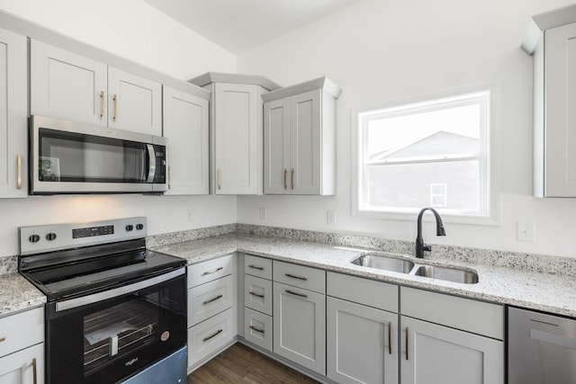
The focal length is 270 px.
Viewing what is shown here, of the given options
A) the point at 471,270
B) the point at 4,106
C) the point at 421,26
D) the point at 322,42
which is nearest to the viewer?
the point at 4,106

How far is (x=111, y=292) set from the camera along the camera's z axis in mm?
1436

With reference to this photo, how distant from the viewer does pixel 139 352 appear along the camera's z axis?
157 cm

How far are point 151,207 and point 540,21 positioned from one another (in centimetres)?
282

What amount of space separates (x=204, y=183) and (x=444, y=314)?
196 centimetres

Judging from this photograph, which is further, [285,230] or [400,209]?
[285,230]

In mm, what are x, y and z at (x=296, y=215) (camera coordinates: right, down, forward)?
(85, 234, 2691)

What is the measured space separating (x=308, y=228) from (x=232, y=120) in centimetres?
123

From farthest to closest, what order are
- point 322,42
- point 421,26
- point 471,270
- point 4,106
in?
point 322,42 → point 421,26 → point 471,270 → point 4,106

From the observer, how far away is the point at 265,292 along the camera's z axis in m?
2.13

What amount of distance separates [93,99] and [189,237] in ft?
4.58

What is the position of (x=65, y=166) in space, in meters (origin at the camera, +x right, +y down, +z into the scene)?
(-1.24, -0.14, 1.50)

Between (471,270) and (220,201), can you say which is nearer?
(471,270)

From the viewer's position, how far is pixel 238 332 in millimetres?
2332

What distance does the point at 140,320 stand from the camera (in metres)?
1.60

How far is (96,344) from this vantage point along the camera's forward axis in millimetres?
1413

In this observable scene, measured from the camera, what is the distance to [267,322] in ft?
7.00

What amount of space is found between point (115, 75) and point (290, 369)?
2430 millimetres

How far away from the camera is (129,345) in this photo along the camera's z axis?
1.54 metres

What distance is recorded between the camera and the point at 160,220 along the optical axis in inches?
92.8

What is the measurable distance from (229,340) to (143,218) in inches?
48.7

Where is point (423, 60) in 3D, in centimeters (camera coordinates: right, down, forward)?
(102, -99, 204)
